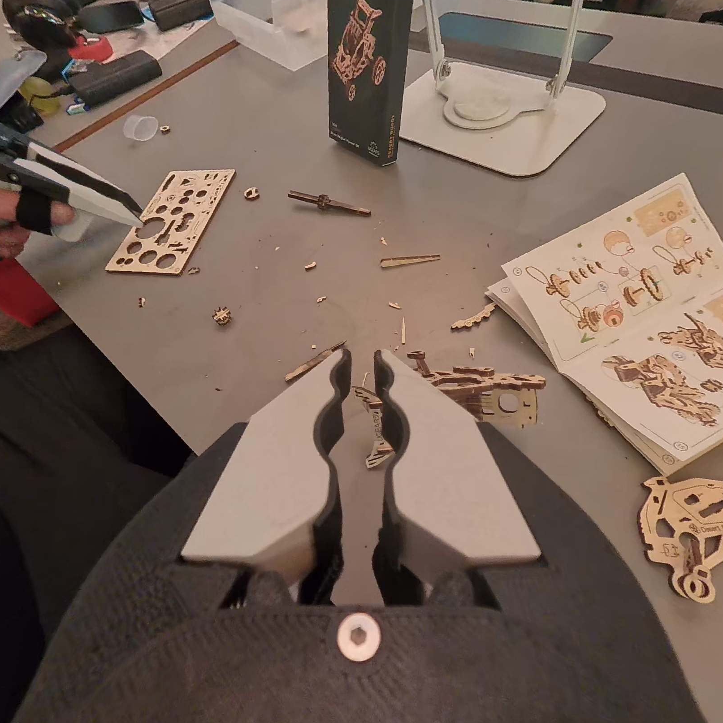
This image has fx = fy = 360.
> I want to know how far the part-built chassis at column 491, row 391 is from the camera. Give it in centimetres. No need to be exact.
21 centimeters.
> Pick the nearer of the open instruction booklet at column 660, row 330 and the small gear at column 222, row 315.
The open instruction booklet.
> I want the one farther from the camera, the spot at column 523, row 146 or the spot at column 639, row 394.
The spot at column 523, row 146.
